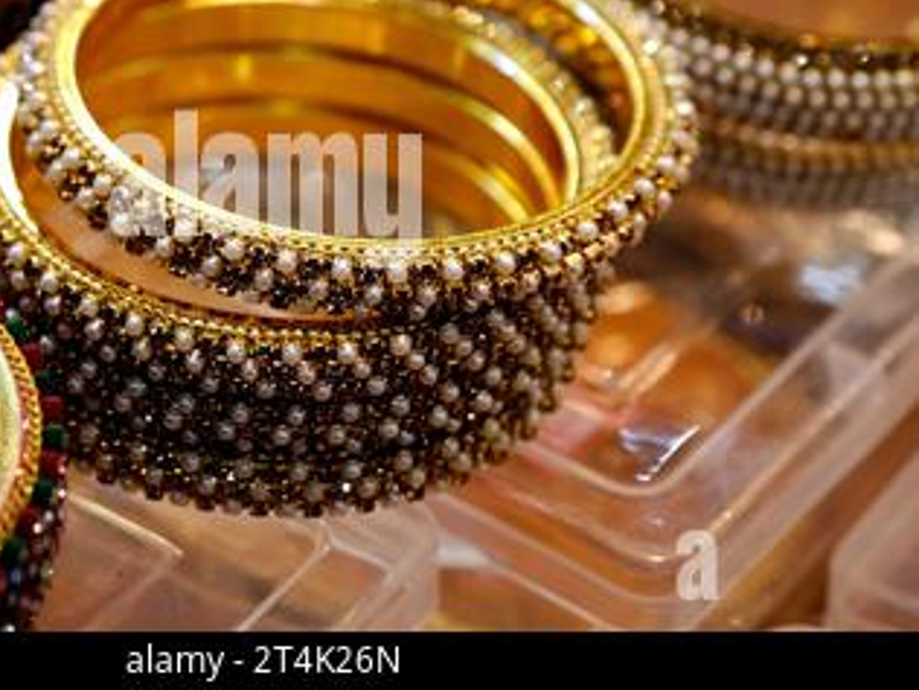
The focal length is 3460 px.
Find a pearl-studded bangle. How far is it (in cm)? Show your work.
Pixel: (335, 257)
Opposite edges: (21, 77), (690, 147)
Size in the image = sqrt((690 - 21)^2 + (147 - 77)^2) = 673 px
Actual size ≈ 7.2 cm
Distance from the camera = focal length * actual size / size in the image = 3460 * 7.2 / 673 = 37.0 cm
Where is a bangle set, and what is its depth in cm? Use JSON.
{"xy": [257, 310], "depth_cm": 38.0}
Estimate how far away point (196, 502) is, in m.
0.37
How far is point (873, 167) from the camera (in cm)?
41.5
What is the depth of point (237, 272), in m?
0.35
